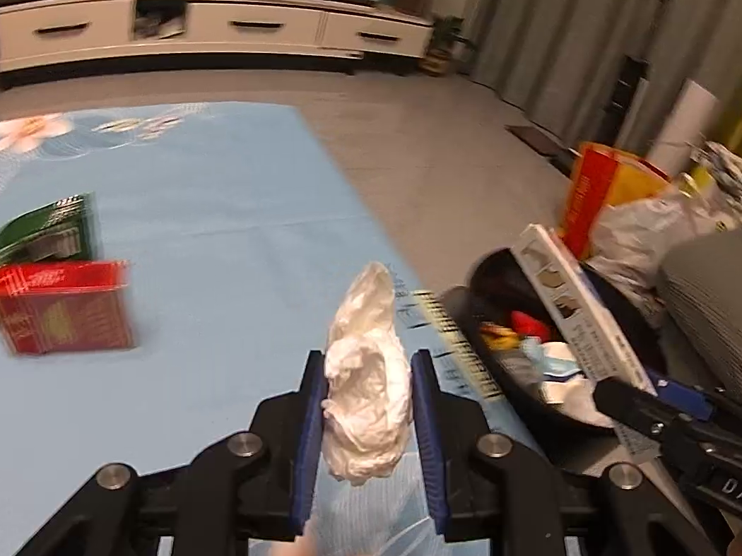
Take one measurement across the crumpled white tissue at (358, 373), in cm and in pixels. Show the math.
True span ~ 2.2 cm
Opposite edges: (324, 374), (410, 373)
Span in pixels = sqrt((410 - 324)**2 + (374 - 373)**2) = 86 px
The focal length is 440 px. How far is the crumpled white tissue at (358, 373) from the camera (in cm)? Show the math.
Distance from the camera = focal length * true span / span in pixels = 440 * 2.2 / 86 = 11.3 cm
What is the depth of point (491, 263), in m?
0.40
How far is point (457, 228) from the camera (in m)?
1.22
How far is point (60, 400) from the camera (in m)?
0.20
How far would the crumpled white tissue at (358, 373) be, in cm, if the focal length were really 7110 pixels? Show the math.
Distance from the camera = focal length * true span / span in pixels = 7110 * 2.2 / 86 = 181.9 cm
